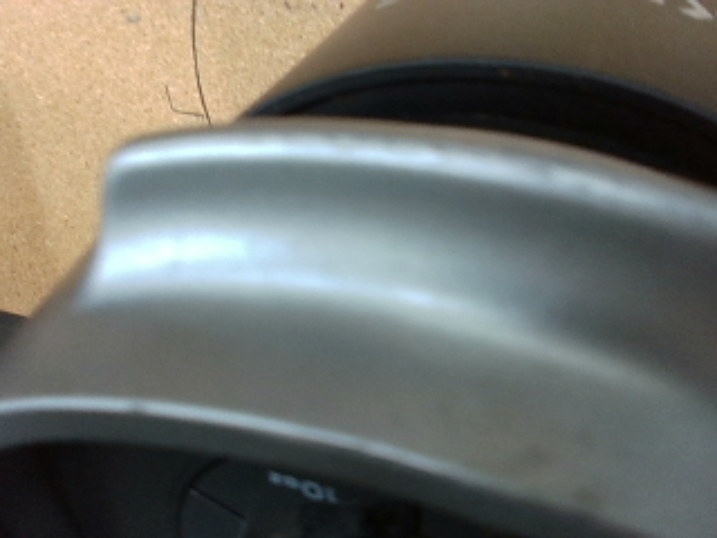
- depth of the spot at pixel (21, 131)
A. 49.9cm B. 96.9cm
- A.
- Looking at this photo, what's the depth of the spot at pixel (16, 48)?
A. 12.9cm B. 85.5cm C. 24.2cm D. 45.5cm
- D.
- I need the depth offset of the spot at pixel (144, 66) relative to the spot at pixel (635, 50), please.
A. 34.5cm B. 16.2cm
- A.
